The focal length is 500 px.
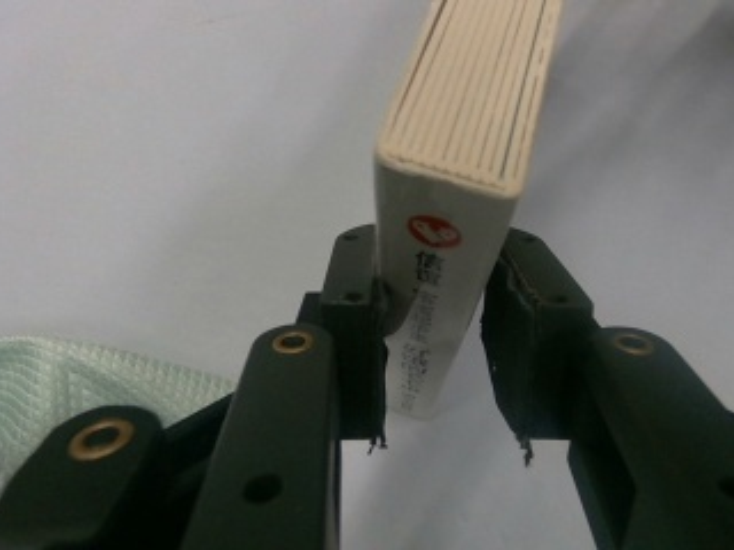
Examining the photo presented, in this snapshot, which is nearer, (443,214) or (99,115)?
(443,214)

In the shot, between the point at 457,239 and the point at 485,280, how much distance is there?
1.2 centimetres

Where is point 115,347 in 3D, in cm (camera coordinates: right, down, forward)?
(-8.6, 2.5, 17.7)

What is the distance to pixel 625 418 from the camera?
0.06 meters

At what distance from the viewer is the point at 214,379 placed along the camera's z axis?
0.17 m

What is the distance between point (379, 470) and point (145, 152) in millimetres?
158

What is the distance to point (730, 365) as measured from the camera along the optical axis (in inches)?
6.60

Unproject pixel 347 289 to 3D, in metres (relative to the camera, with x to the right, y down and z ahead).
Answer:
(-0.003, 0.003, 0.085)

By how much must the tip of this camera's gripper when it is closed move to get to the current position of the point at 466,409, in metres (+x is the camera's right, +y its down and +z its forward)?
(0.015, 0.037, 0.052)

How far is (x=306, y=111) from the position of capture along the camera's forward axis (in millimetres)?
221

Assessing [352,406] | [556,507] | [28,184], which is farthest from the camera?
[28,184]

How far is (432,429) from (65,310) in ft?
0.44

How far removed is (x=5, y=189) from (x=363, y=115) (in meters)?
0.15

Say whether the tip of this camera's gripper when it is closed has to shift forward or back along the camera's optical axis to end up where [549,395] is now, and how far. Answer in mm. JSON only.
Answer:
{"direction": "back", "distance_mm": 31}

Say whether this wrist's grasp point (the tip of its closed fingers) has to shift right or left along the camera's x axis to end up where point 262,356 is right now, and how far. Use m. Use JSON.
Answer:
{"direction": "left", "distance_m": 0.033}

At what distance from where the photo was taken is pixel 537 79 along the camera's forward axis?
7.1cm

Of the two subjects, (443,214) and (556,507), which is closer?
(443,214)

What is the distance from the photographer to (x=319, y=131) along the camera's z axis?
0.22m

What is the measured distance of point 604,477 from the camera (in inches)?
2.52

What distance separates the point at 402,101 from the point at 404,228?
0.02 m

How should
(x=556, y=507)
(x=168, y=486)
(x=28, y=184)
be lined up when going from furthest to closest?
(x=28, y=184)
(x=556, y=507)
(x=168, y=486)

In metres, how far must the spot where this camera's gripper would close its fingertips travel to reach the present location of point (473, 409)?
0.07

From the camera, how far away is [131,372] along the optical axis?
0.564 feet

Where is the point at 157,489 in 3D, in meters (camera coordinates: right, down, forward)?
(-0.025, 0.026, 0.062)

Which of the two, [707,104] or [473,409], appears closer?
[473,409]

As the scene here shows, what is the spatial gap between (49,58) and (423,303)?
0.24m

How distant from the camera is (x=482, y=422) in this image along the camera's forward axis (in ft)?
0.53
